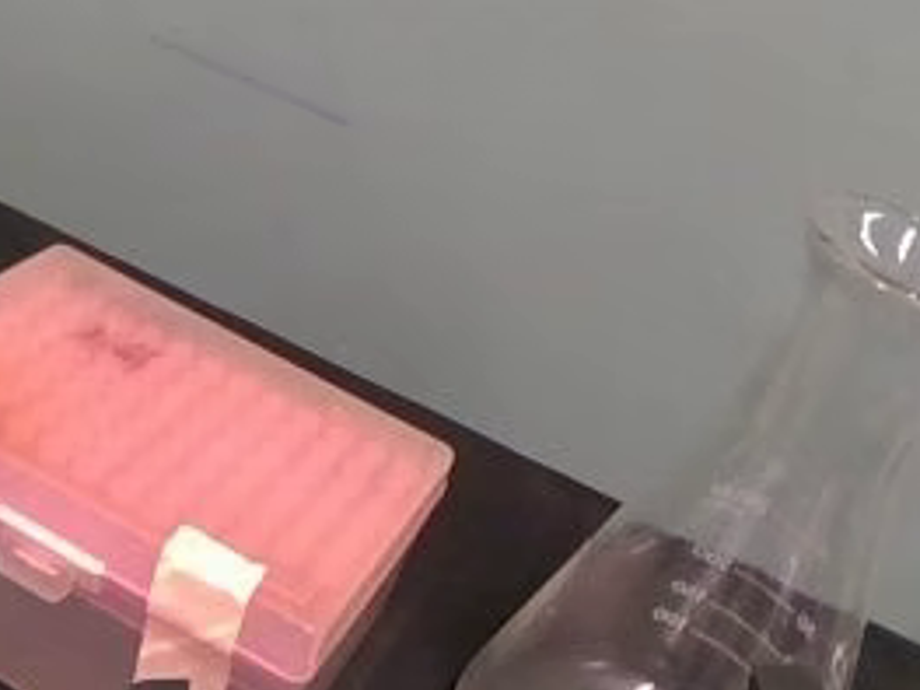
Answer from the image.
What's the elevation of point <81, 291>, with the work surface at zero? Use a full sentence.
Measured up from the work surface, point <81, 291> is at 5 cm.
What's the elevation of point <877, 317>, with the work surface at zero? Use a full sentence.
Point <877, 317> is 14 cm above the work surface.
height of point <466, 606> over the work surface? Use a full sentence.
Point <466, 606> is 0 cm above the work surface.
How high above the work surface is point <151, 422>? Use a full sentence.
Relative to the work surface, the height of point <151, 422> is 5 cm.
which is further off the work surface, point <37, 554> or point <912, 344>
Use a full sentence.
The one that's higher is point <912, 344>.
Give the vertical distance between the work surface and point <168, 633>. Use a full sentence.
Relative to the work surface, the height of point <168, 633> is 4 cm.
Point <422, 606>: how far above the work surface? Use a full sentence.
Point <422, 606> is 0 cm above the work surface.
